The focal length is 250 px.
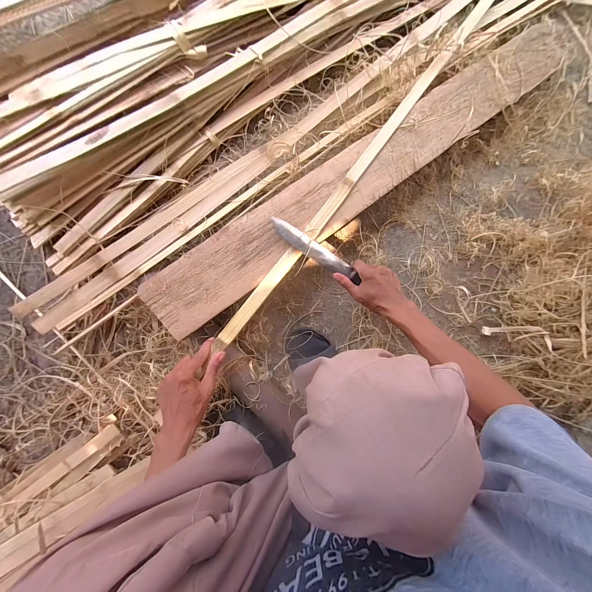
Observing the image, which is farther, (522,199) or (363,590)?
(522,199)

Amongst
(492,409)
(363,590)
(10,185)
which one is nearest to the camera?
(363,590)

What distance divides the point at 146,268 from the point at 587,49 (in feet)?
4.002

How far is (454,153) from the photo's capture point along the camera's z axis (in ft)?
2.065

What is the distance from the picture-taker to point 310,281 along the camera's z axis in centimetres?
60.1

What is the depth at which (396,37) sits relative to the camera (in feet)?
1.919

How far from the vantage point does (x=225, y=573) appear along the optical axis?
0.222m

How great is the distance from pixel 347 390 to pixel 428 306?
54.3cm

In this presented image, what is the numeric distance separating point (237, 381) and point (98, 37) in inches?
29.78

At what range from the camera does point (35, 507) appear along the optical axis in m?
0.458

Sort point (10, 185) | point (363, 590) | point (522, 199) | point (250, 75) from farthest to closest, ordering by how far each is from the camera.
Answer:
point (522, 199) > point (250, 75) > point (10, 185) > point (363, 590)

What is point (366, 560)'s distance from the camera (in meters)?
0.224

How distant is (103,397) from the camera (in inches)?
20.23

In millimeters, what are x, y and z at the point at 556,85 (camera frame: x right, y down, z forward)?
(651, -527, 632)

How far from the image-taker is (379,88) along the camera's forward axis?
1.856 ft

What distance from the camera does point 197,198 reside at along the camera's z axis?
0.526 meters

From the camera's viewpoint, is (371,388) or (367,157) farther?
(367,157)

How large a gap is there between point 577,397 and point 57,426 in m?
1.069

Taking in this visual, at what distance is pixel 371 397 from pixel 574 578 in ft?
0.569

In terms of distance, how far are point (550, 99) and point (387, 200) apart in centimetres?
48.5

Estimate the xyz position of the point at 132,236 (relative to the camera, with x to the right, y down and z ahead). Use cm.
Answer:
(-33.5, -12.3, 51.8)

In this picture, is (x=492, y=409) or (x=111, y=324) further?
(x=111, y=324)

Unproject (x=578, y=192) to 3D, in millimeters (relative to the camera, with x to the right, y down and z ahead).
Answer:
(641, -235, 574)
